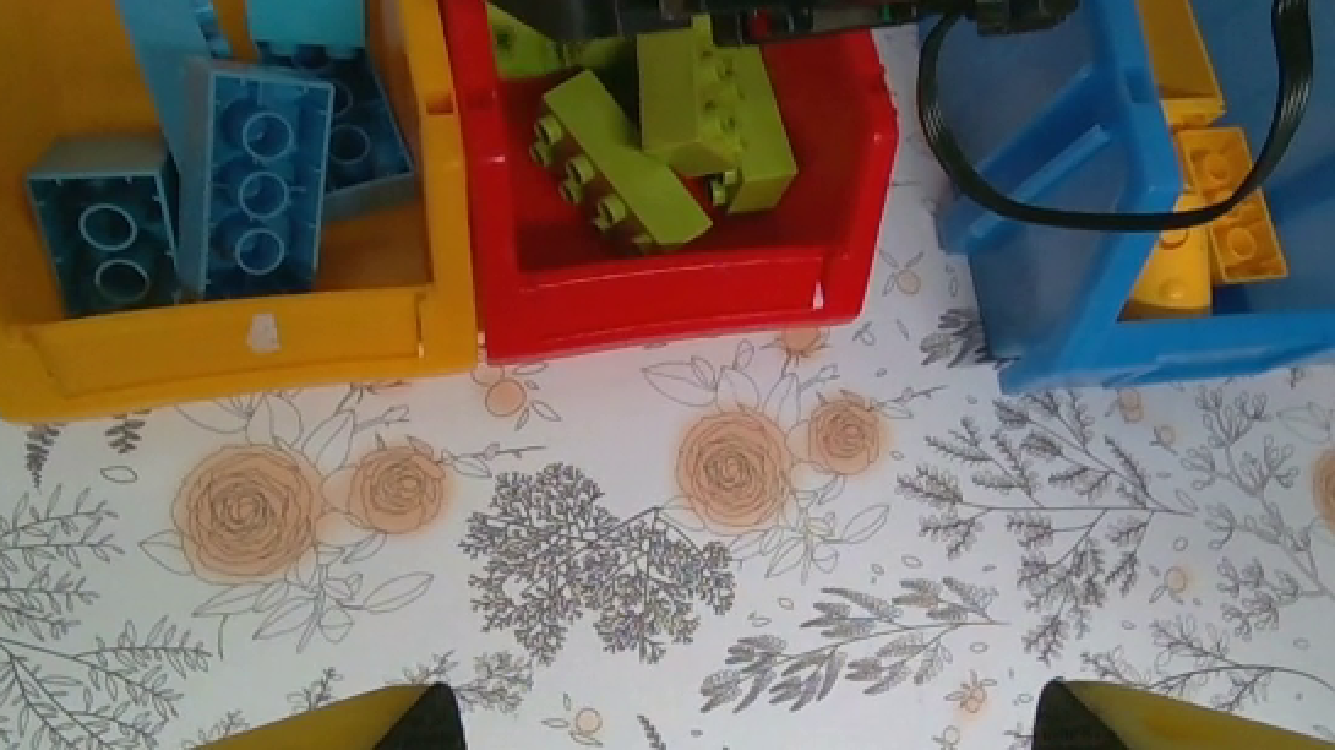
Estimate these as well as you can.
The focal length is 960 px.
Tapping the lime green lego at (628, 192) on its left side as the camera sees it: will that move the lime green lego at (628, 192) away from the blue lego at (104, 192)? Answer: yes
If you read the photo like a line of Hebrew text, does the blue lego at (104, 192) come after or before the middle? Answer: after
